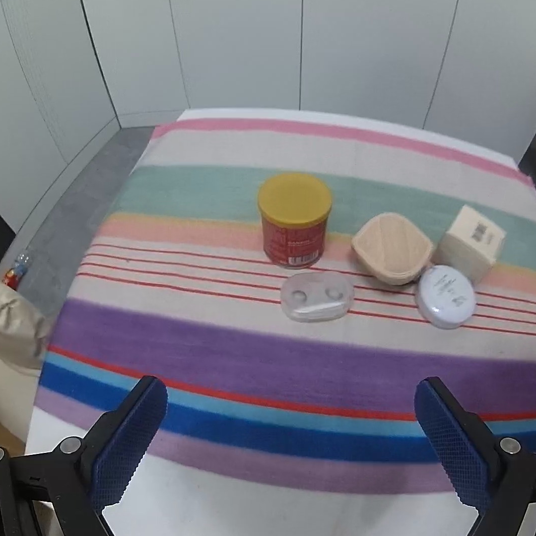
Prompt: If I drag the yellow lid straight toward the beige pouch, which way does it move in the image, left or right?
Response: right

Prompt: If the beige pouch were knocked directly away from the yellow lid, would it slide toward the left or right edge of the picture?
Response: right

